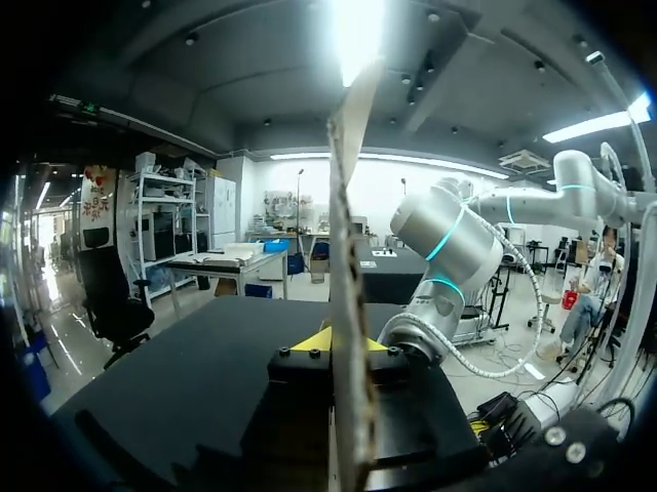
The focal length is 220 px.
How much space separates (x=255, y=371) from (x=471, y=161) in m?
5.43

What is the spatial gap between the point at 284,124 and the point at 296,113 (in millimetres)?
505

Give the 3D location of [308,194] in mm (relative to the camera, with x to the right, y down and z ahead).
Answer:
(-673, -1344, 4733)

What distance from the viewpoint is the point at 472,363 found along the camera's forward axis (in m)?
1.29

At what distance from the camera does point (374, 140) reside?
13.421 feet

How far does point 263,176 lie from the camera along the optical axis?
473.4cm

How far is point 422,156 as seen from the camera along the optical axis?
407.5 cm

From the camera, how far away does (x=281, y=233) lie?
4549 mm

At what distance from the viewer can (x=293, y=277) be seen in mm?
3871

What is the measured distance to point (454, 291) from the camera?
0.30m

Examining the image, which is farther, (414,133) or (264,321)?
(414,133)

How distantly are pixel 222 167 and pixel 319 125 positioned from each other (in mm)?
2371

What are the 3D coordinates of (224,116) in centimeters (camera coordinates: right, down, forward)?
(-235.2, -284.0, 333.8)

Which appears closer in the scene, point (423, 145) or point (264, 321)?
point (264, 321)

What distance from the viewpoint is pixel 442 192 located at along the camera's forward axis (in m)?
0.30

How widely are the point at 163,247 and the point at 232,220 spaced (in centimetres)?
193.0

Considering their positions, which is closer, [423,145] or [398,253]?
[398,253]
